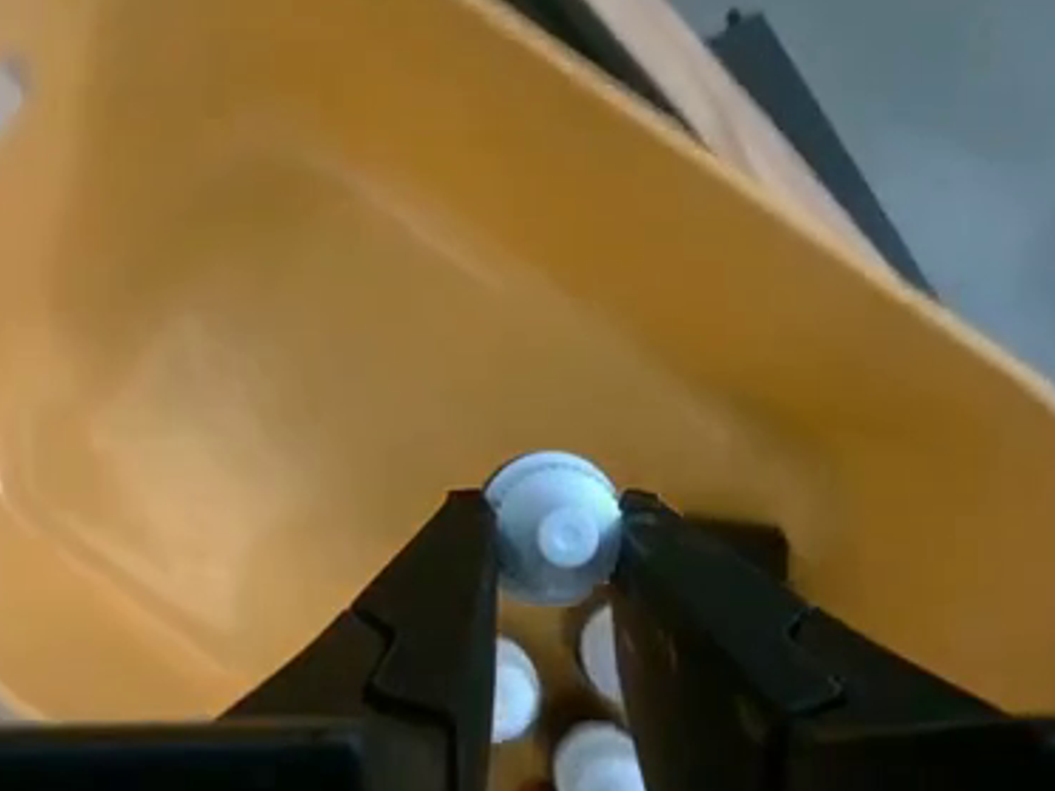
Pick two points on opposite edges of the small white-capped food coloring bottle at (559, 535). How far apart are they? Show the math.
Physical size: about 1.9 cm
Edges: (545, 451), (571, 605)
Size in the image = sqrt((571 - 545)^2 + (605 - 451)^2) = 156 px
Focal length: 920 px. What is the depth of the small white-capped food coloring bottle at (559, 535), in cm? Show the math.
Distance from the camera = focal length * physical size / size in the image = 920 * 1.9 / 156 = 11.2 cm
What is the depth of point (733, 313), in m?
0.18
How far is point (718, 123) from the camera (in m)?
0.23
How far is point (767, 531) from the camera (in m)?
0.20
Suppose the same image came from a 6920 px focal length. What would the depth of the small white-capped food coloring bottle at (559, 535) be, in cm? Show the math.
Distance from the camera = focal length * physical size / size in the image = 6920 * 1.9 / 156 = 84.3 cm
